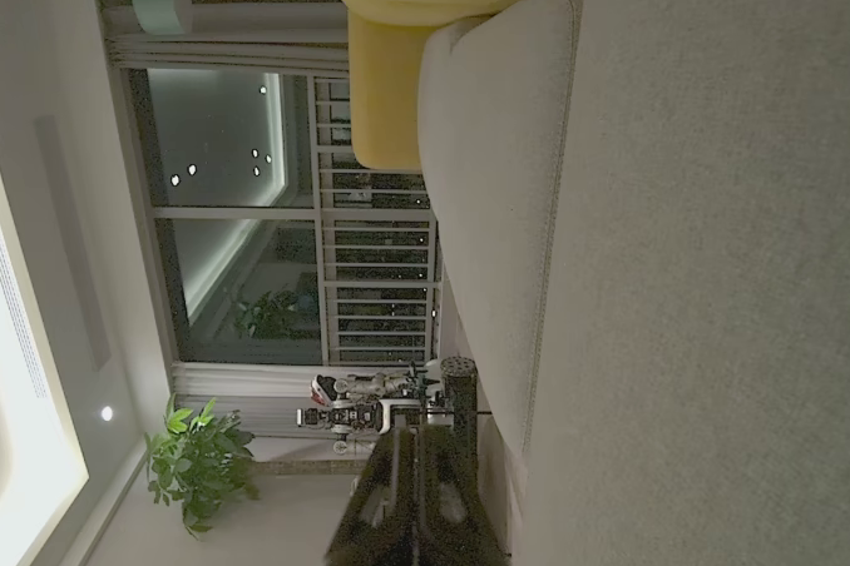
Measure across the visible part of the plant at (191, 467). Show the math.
Actual size ≈ 62.5 cm
Endpoints: (150, 472), (251, 461)
Apparent size = √((251 − 150)² + (472 − 461)²) = 102 px
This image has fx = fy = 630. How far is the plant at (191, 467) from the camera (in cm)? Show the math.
Depth = focal length × actual size ÷ apparent size = 630 × 62.5 ÷ 102 = 386.0 cm
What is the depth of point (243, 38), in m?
3.360
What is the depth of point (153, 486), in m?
3.893
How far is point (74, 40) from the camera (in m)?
3.315
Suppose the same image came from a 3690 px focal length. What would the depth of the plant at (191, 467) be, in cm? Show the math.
Depth = focal length × actual size ÷ apparent size = 3690 × 62.5 ÷ 102 = 2261.0 cm
